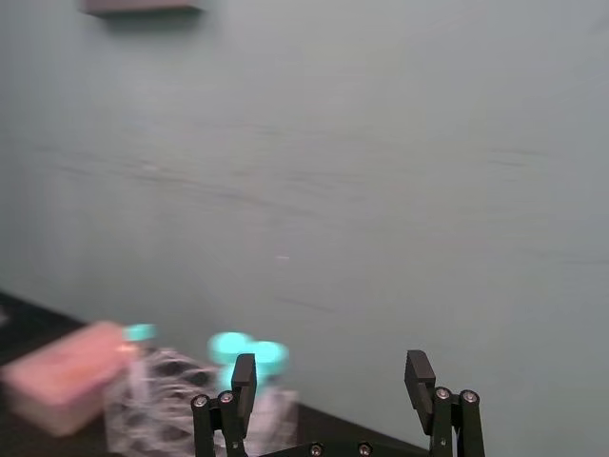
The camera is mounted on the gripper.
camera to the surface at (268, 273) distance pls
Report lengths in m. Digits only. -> 0.652
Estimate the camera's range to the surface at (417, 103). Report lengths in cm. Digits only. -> 46.8
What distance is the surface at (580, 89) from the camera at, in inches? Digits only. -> 15.4
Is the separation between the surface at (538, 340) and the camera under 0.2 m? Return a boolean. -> false
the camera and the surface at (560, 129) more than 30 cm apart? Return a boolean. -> true
